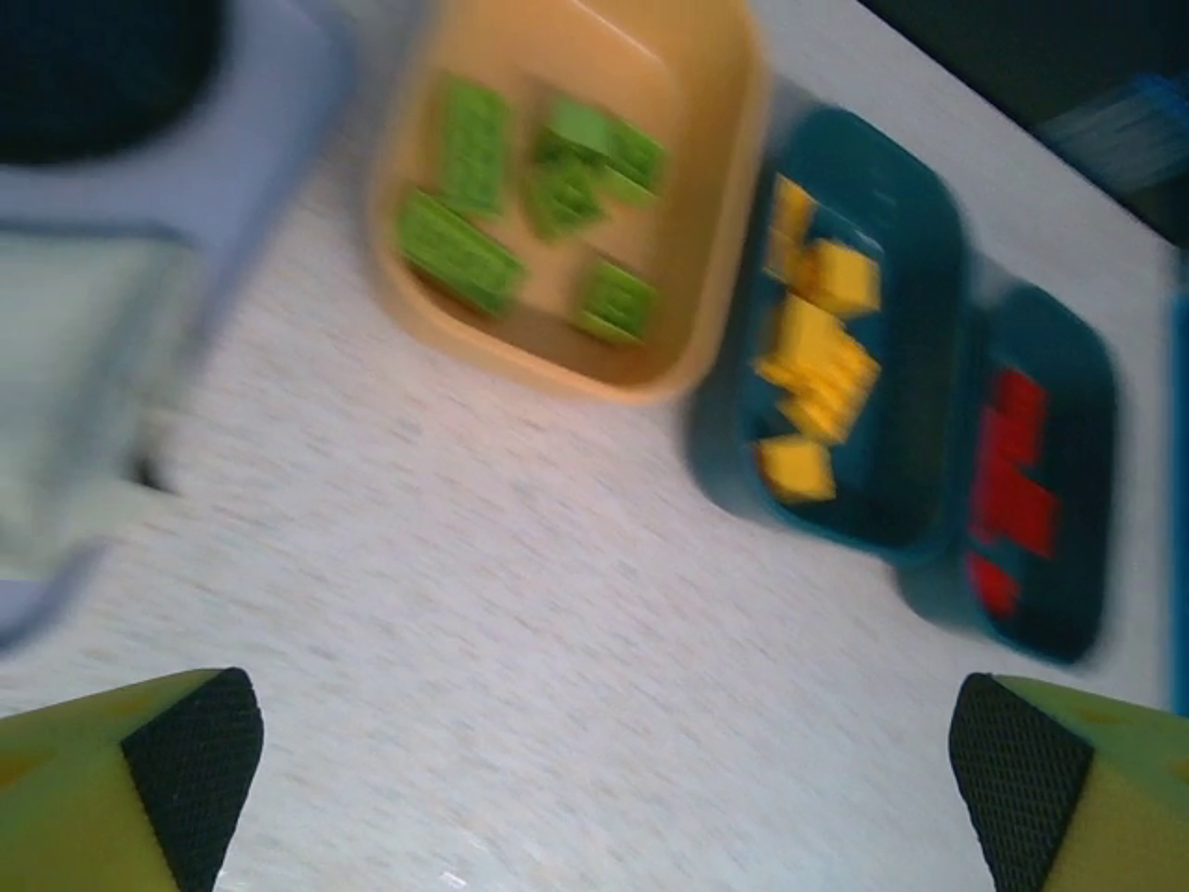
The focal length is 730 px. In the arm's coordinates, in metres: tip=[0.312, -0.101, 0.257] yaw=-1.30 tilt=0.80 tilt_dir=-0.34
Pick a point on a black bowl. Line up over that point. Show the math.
Black bowl: at (91, 56)
Going straight down, the gripper lands at: (309, 605)
Gap right in the image ~ -0.096 m
Gap up in the image ~ 0.210 m
Image right, in the arm's axes = (cos(yaw), sin(yaw)) = (cos(-1.30), sin(-1.30)) = (0.267, -0.964)
Image up, in the arm's axes = (-sin(yaw), cos(yaw)) = (0.964, 0.267)
Move = gap right * image right + gap up * image up = -0.096 * (0.267, -0.964) + 0.210 * (0.964, 0.267) = (0.177, 0.149) m
Target = tip + move = (0.312, -0.101) + (0.177, 0.149) = (0.489, 0.048) m
Length of the move = sqrt(0.177**2 + 0.149**2) = 0.231 m
Already lined up (within 0.02 m)? 0.231 >= 0.02, so no
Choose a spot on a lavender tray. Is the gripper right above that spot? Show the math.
Lavender tray: at (205, 186)
Going straight down, the gripper lands at: (309, 605)
Gap right in the image ~ -0.054 m
Gap up in the image ~ 0.172 m
Image right, in the arm's axes = (cos(yaw), sin(yaw)) = (cos(-1.30), sin(-1.30)) = (0.267, -0.964)
Image up, in the arm's axes = (-sin(yaw), cos(yaw)) = (0.964, 0.267)
Move = gap right * image right + gap up * image up = -0.054 * (0.267, -0.964) + 0.172 * (0.964, 0.267) = (0.151, 0.098) m
Target = tip + move = (0.312, -0.101) + (0.151, 0.098) = (0.463, -0.003) m
Length of the move = sqrt(0.151**2 + 0.098**2) = 0.180 m
Lined up (within 0.02 m)? 0.180 >= 0.02, so no
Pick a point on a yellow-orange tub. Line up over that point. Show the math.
Yellow-orange tub: at (716, 223)
Going straight down, the gripper lands at: (309, 605)
Gap right in the image ~ 0.174 m
Gap up in the image ~ 0.189 m
Image right, in the arm's axes = (cos(yaw), sin(yaw)) = (cos(-1.30), sin(-1.30)) = (0.267, -0.964)
Image up, in the arm's axes = (-sin(yaw), cos(yaw)) = (0.964, 0.267)
Move = gap right * image right + gap up * image up = 0.174 * (0.267, -0.964) + 0.189 * (0.964, 0.267) = (0.229, -0.117) m
Target = tip + move = (0.312, -0.101) + (0.229, -0.117) = (0.541, -0.218) m
Length of the move = sqrt(0.229**2 + (-0.117)**2) = 0.257 m
Already lined up (within 0.02 m)? 0.257 >= 0.02, so no
